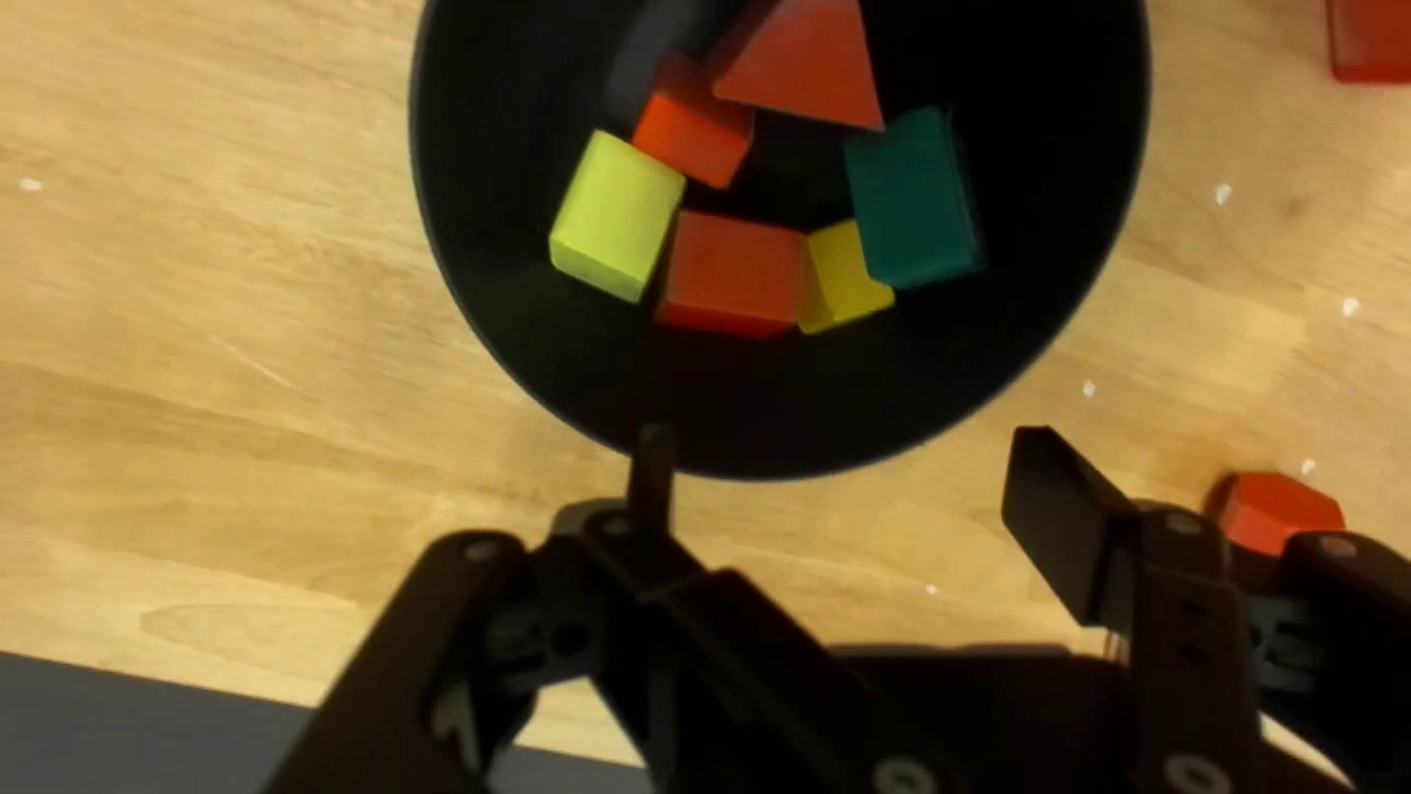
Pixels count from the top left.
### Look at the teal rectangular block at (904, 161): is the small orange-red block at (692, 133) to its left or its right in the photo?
left

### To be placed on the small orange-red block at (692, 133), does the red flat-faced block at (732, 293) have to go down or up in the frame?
up

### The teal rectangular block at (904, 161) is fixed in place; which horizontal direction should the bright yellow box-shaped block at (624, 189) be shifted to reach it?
right

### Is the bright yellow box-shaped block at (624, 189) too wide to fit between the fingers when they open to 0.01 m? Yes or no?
yes

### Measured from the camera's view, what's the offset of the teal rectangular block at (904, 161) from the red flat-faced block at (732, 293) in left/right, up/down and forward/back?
right by 0.045 m / up by 0.033 m / back by 0.015 m

